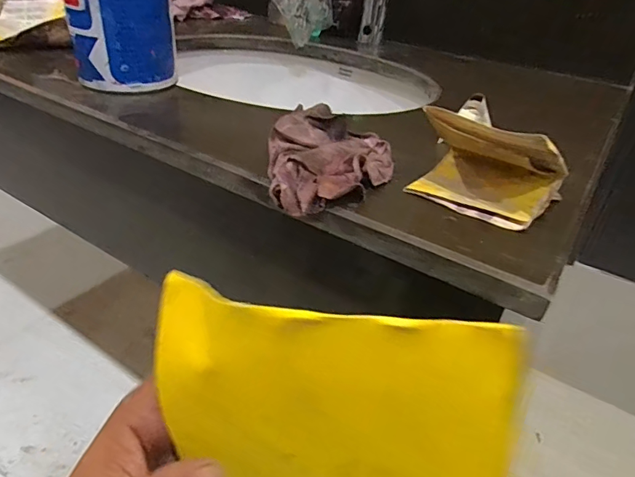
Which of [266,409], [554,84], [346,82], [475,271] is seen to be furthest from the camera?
[346,82]

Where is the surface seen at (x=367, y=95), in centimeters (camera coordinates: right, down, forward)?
(8.4, -24.1, 77.4)

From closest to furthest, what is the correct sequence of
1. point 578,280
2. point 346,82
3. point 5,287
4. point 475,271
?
point 475,271 < point 346,82 < point 578,280 < point 5,287

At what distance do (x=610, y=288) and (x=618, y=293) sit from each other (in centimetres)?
2.2

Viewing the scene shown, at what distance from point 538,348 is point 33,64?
1388 millimetres

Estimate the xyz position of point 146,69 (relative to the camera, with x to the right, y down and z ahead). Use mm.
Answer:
(-178, -176, 475)

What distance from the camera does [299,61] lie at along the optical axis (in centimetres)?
79.5

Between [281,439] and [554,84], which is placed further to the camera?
[554,84]

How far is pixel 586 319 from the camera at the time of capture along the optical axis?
4.160 ft

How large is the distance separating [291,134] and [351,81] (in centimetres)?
45.4

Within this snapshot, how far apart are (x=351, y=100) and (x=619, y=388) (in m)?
1.089

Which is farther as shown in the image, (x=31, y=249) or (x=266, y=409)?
(x=31, y=249)

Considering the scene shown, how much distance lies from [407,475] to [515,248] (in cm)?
15.9

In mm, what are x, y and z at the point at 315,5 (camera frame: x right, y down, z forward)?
(-3, -382, 751)

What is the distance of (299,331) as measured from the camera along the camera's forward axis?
0.166 m

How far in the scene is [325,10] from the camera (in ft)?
2.521

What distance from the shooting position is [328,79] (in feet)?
2.597

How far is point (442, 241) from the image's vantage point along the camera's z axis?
0.286 m

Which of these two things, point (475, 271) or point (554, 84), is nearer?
point (475, 271)

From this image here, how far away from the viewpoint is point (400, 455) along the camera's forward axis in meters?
0.177

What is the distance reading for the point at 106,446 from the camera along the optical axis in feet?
0.748

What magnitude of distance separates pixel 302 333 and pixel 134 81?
1.335ft

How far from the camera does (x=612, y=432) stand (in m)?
1.238
